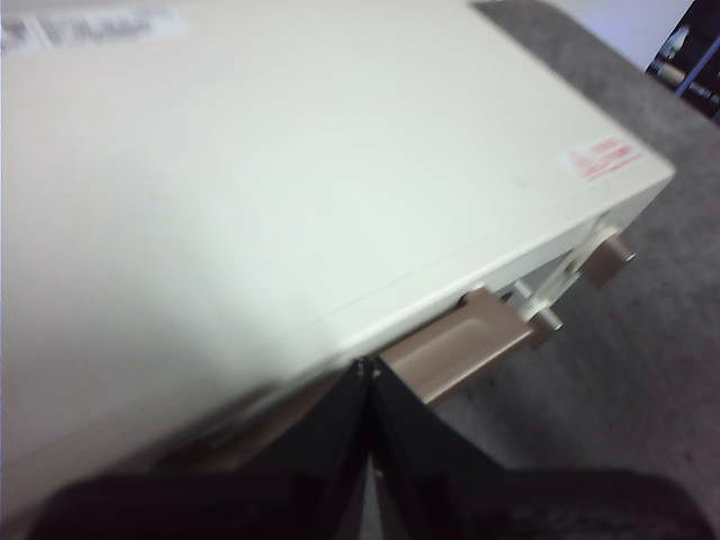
Ignoring sideways offset, the bar handle is ahead of the fingertips along the gripper's axis by 0.06 m.
The lateral offset of the bar handle from the gripper fingertips is 0.04 m right.
